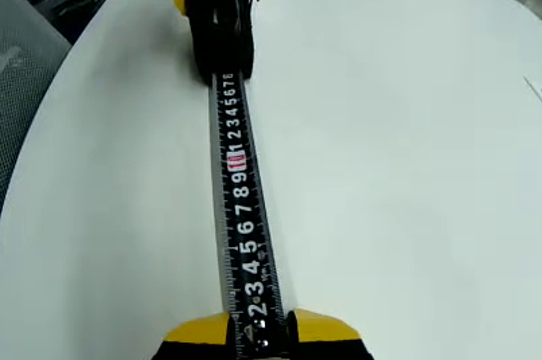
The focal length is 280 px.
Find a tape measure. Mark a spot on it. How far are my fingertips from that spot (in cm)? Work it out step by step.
Where the fingertips would meet: at (271, 310), depth: about 12.5 cm
Tape measure: at (252, 285), depth: about 11.9 cm
Forward = object depth - fingertip depth = 11.9 - 12.5 = -0.6 cm
Right of the fingertips: about -0.9 cm
Down from the fingertips: about -1.6 cm
Total distance = sqrt(forward^2 + right^2 + down^2) = sqrt((-0.6)^2 + (-0.9)^2 + (-1.6)^2) = 1.9 cm
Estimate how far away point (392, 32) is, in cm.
26.2
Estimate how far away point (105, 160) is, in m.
0.18
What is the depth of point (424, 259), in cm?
13.8
